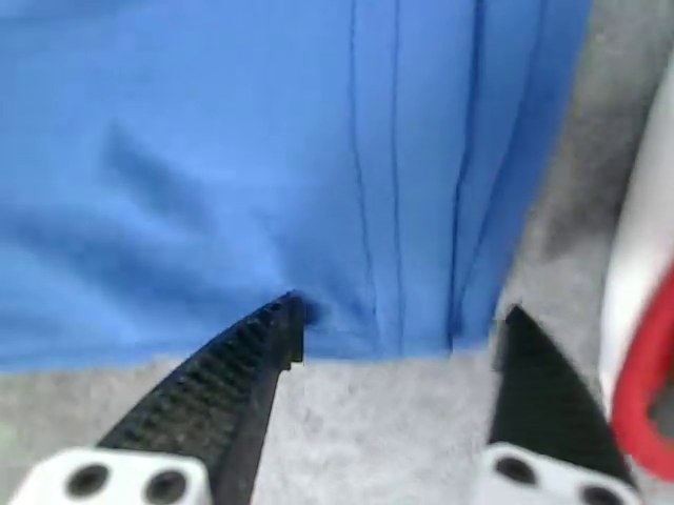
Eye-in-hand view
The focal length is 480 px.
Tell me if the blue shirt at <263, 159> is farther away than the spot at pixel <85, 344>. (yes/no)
No.

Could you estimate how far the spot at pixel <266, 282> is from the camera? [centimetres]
14.4 cm.

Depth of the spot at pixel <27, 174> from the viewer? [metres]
0.126 m.

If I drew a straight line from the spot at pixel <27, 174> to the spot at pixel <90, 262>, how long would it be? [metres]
0.029 m.

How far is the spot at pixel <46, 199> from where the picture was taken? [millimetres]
130 mm.

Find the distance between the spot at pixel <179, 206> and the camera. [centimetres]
12.9 cm.

